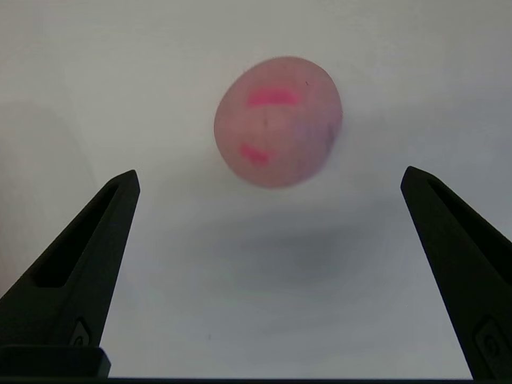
the peach est. width = 7.5 centimetres
the peach depth from viewpoint = 20.9 centimetres
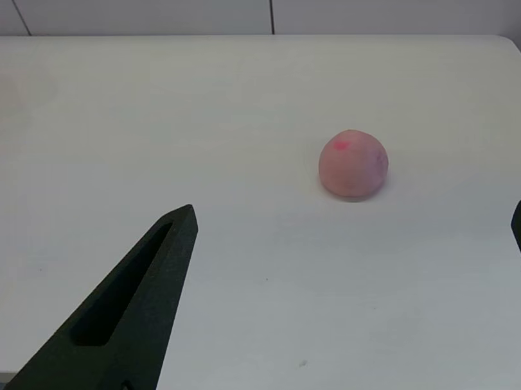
the peach depth from viewpoint = 34.9 centimetres
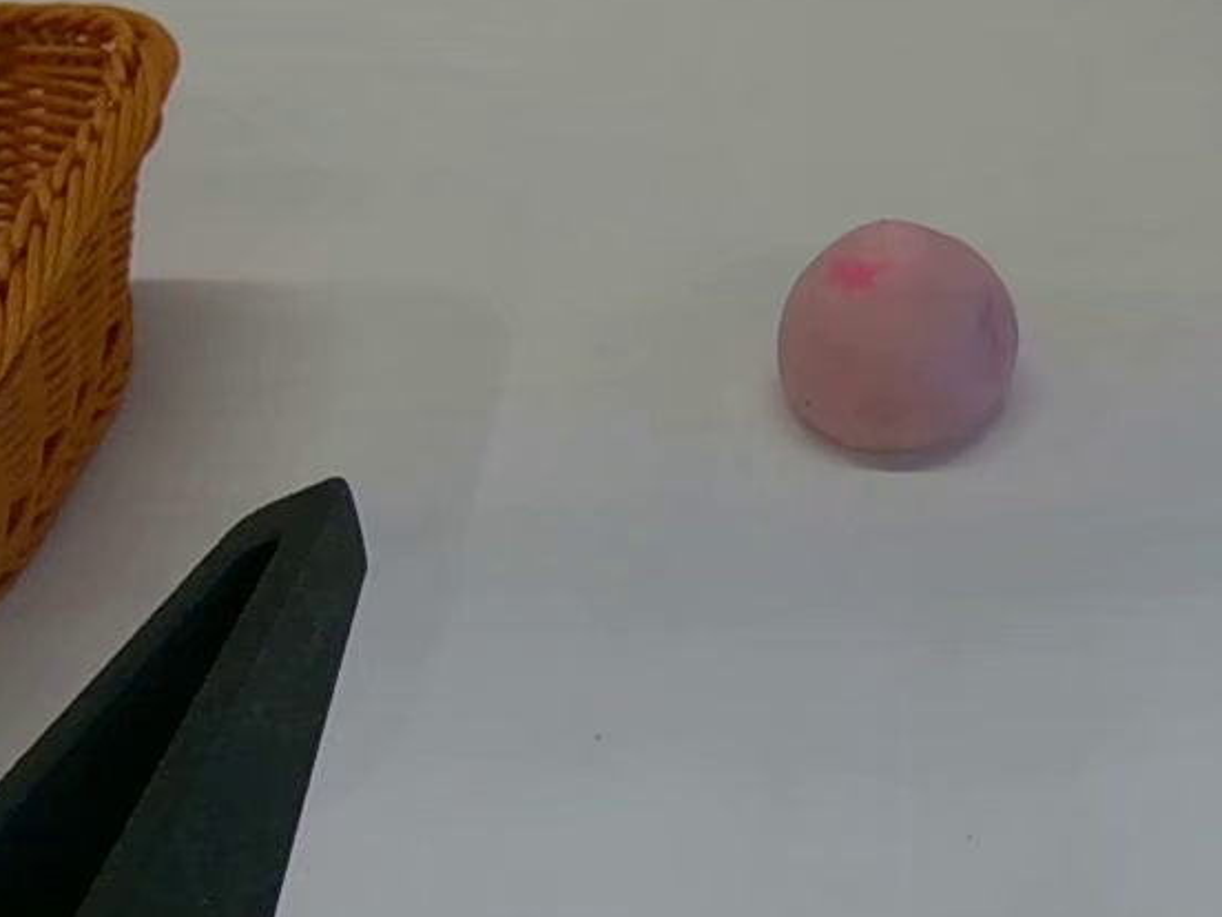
the peach depth from viewpoint = 35.0 centimetres
